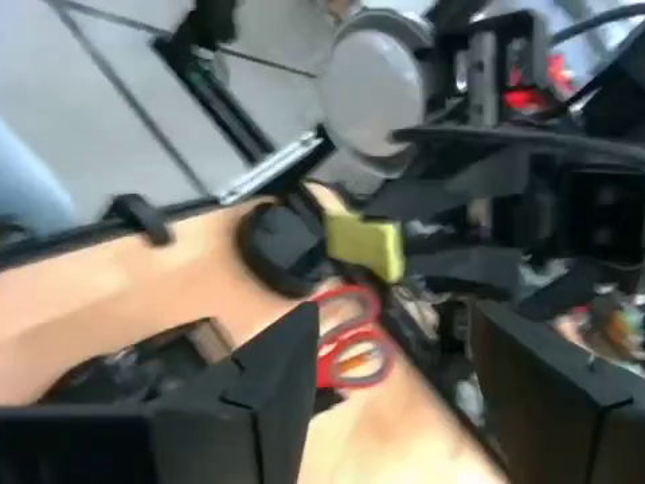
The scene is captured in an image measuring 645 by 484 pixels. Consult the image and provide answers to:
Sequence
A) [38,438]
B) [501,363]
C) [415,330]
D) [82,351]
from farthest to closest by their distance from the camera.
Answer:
[415,330] > [82,351] > [501,363] > [38,438]

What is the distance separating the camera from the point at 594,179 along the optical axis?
188mm

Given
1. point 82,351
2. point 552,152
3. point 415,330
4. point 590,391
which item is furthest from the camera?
point 415,330

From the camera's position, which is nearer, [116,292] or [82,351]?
[82,351]

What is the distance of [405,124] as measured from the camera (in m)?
0.326

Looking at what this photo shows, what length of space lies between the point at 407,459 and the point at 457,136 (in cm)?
38.9

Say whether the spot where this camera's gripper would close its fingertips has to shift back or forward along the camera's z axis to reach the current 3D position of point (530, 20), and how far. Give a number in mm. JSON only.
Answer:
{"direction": "forward", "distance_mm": 81}

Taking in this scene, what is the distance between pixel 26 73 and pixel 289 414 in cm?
190.6

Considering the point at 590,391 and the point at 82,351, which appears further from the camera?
the point at 82,351

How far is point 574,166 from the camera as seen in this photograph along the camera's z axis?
0.639 feet

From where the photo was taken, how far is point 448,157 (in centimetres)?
18.4

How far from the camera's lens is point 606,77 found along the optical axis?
0.222 m

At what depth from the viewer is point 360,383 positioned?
0.929 ft

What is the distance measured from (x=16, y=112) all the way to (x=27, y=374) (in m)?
1.496

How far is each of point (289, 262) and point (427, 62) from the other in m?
0.262

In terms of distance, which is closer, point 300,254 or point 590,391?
point 590,391

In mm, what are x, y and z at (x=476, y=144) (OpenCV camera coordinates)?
(67, -43, 185)

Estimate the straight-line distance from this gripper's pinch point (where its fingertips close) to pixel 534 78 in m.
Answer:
0.155

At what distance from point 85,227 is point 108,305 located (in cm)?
7.3

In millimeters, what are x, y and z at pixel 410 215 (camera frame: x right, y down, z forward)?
(36, -10, 172)

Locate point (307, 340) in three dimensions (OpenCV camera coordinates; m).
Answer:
(-0.003, 0.020, 0.086)

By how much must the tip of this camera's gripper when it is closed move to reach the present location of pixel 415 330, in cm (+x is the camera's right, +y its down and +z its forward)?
(11.4, 10.5, 49.4)

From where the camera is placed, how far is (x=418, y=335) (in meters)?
0.601

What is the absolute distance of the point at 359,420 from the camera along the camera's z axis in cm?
44.2

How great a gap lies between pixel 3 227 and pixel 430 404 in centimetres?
48.8

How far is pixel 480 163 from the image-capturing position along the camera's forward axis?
0.183 meters

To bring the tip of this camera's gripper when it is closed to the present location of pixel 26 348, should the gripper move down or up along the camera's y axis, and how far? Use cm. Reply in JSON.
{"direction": "down", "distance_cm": 4.6}
